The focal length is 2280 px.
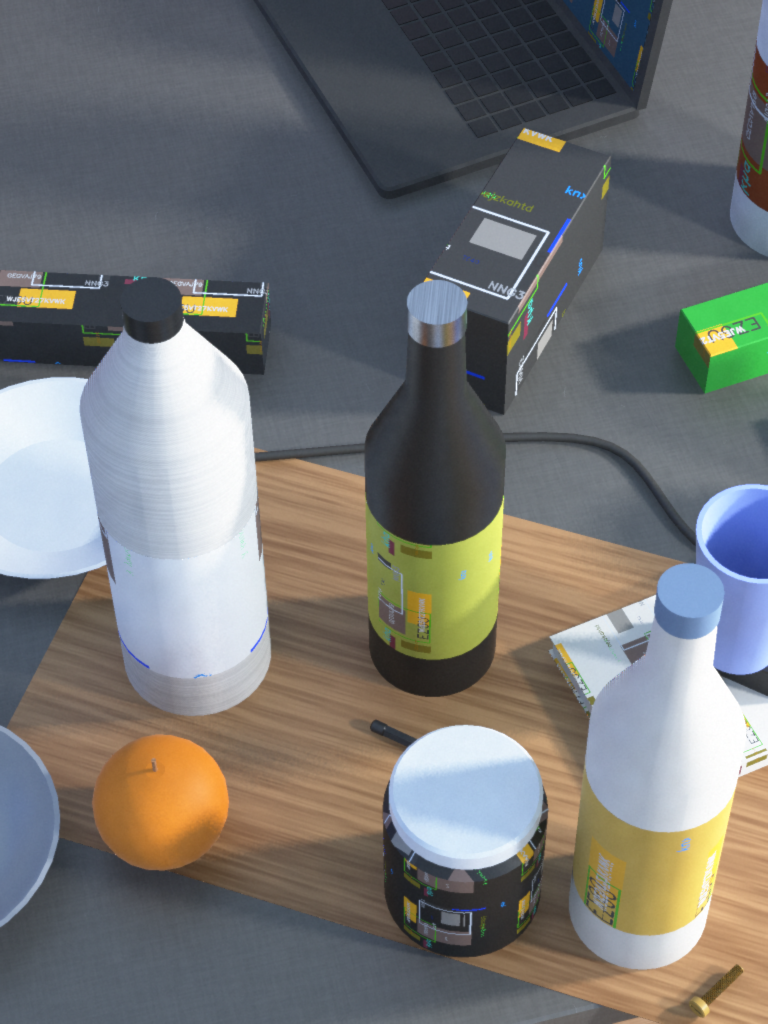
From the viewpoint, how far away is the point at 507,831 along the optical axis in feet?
3.816

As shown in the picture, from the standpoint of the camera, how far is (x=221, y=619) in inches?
49.99

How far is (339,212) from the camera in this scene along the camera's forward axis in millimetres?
1590

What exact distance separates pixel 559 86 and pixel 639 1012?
0.715m

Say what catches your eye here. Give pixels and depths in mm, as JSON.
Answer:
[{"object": "jar", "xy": [464, 841], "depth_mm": 1160}, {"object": "bolt", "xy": [714, 992], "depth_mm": 1220}]

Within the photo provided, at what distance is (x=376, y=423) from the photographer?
1212 millimetres

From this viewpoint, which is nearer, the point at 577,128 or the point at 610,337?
the point at 610,337

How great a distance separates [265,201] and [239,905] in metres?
0.548

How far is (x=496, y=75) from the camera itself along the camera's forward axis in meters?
1.655

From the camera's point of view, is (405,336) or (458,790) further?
(405,336)

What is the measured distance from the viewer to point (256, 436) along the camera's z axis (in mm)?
1467

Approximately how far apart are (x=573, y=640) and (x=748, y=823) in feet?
0.490

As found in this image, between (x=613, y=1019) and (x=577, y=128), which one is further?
(x=577, y=128)

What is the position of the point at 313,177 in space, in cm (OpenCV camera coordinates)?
(-5.0, -23.6, 161.1)

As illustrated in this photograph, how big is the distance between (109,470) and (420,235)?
1.541ft

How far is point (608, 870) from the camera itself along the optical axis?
116.7cm

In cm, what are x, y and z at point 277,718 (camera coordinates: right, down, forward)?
(-6.2, 12.1, 133.7)

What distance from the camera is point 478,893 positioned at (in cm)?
117.9
